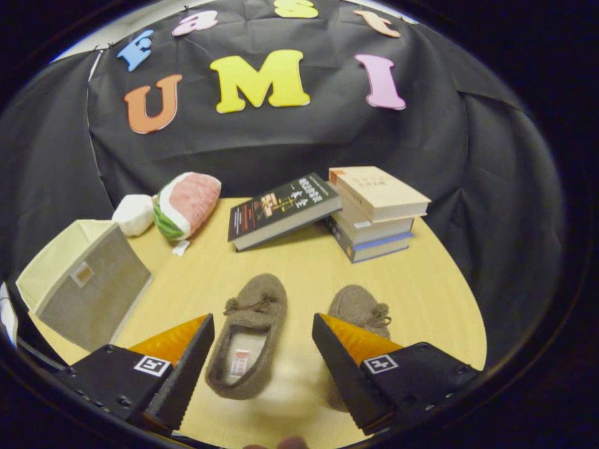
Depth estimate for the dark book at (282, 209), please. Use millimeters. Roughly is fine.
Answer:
443 mm
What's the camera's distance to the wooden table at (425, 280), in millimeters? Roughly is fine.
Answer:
338 mm
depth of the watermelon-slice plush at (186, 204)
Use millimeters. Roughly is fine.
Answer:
445 mm
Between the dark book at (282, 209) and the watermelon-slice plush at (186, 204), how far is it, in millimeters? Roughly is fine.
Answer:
244 mm
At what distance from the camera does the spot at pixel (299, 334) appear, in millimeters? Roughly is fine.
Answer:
253 mm
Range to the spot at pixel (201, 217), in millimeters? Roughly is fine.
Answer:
488 mm
